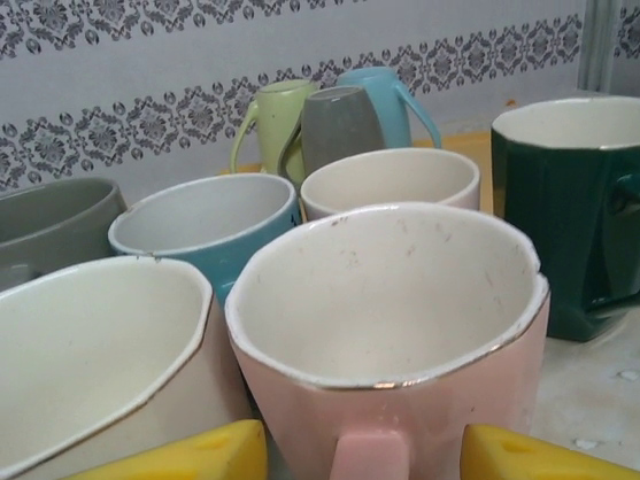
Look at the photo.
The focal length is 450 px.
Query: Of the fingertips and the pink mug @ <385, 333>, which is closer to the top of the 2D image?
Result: The pink mug @ <385, 333>
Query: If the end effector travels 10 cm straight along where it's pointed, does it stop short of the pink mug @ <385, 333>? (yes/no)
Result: No
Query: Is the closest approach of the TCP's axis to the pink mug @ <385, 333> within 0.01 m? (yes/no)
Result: No
